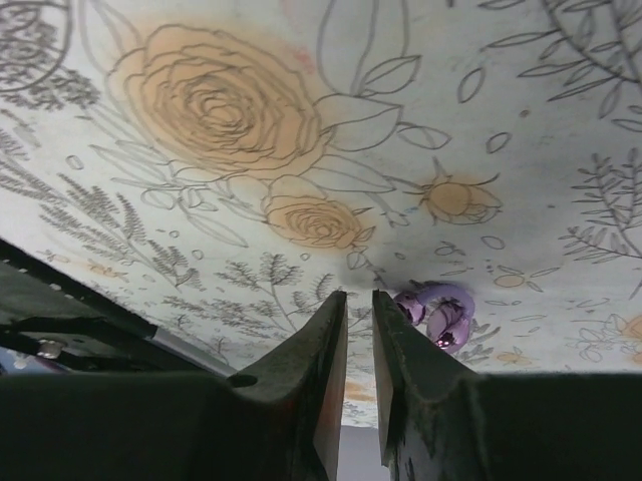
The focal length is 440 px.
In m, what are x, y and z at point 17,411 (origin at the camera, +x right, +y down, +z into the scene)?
(-0.022, 0.013, 0.034)

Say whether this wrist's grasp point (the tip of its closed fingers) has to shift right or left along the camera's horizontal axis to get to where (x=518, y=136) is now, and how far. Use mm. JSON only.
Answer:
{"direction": "right", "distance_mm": 25}

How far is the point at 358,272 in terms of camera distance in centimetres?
14.3

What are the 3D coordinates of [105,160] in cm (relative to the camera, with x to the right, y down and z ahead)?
(-5.1, -1.9, 10.8)

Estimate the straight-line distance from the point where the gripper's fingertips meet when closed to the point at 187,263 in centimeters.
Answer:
6.1

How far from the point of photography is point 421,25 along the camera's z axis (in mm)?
64

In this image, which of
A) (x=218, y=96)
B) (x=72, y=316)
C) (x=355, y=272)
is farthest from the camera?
(x=72, y=316)

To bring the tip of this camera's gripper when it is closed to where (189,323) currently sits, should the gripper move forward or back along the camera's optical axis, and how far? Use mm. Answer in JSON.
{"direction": "forward", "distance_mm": 71}

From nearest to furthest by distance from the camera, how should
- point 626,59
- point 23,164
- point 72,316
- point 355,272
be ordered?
1. point 626,59
2. point 23,164
3. point 355,272
4. point 72,316

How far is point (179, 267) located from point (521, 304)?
12.3 cm

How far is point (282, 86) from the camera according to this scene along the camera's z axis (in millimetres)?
79

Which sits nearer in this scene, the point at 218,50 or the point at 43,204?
the point at 218,50

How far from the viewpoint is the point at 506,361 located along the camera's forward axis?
0.693 feet

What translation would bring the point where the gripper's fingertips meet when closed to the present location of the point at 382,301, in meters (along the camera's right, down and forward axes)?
(0.005, -0.002, -0.023)

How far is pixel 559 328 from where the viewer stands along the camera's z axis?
162mm

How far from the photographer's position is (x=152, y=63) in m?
0.080

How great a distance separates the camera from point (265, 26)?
0.069 metres

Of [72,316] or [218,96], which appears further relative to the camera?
[72,316]

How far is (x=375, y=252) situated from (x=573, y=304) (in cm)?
7.4

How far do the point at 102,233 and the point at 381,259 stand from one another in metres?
0.088

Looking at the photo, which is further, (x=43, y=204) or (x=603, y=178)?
(x=43, y=204)

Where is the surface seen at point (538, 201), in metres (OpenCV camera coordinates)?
(0.050, -0.009, 0.096)

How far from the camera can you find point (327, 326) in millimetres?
104

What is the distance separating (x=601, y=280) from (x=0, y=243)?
0.203 meters

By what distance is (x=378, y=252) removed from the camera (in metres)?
0.129

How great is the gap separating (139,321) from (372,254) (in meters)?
0.149
